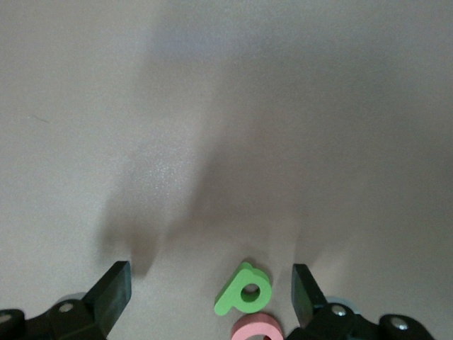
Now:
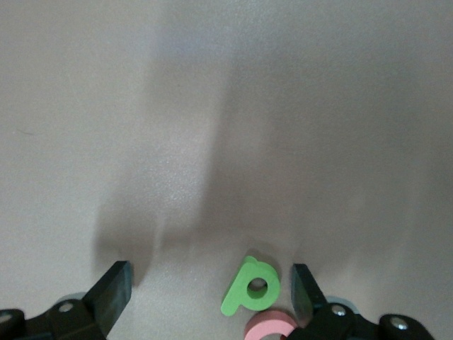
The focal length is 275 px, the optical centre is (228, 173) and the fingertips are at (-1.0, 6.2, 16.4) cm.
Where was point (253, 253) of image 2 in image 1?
[249, 259]
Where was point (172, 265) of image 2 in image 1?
[170, 262]
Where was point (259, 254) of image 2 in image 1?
[255, 261]
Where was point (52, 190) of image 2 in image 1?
[61, 179]
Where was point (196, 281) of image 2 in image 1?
[192, 280]
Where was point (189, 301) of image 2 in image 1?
[184, 299]
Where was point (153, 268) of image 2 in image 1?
[153, 264]
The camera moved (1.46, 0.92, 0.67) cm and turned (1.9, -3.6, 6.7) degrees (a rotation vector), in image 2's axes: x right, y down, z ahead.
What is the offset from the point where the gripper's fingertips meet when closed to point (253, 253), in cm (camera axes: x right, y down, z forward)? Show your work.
In image 1: (249, 259)
Lens distortion: small
Corrected for the turn = (249, 259) rotated by (-1.9, 3.6, -6.7) degrees = (277, 266)
Disparity in x = 277 - 253 = 24 px
Pixels from centre = 277 - 228 = 49 px
Depth = (focal length * move right - pixels from centre * move ahead) / disparity = (275 * 1.46 - 49 * 0.67) / 24 = (401.5 - 32.83) / 24 = 368.67 / 24 = 15.4 cm
Right of the camera = (x - centre x) * depth / focal length = (253 - 228) * 15.4 / 275 = 1.4 cm
Down from the camera = (y - centre y) * depth / focal length = (253 - 173) * 15.4 / 275 = 4.5 cm
Offset = (right, down, depth) - fingertips = (1.4, 4.5, 15.4) - (-1.0, 6.2, 16.4) = (2.4, -1.7, -1.0) cm
Would closing now pinch that exact spot? maybe
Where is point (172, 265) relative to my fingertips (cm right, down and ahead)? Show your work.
In image 1: (170, 262)
Lens distortion: small
Corrected for the turn = (170, 262) rotated by (-1.9, 3.6, -6.7) degrees = (199, 276)
Disparity in x = 199 - 172 = 27 px
Pixels from centre = 199 - 228 = -29 px
Depth = (focal length * move right - pixels from centre * move ahead) / disparity = (275 * 1.46 - (-29) * 0.67) / 27 = (401.5 - (-19.43)) / 27 = 420.93 / 27 = 15.6 cm
Right of the camera = (x - centre x) * depth / focal length = (172 - 228) * 15.6 / 275 = -3.2 cm
Down from the camera = (y - centre y) * depth / focal length = (265 - 173) * 15.6 / 275 = 5.2 cm
Offset = (right, down, depth) - fingertips = (-3.2, 5.2, 15.6) - (-1.0, 6.2, 16.4) = (-2.2, -1.0, -0.8) cm
Would closing now pinch that exact spot? maybe
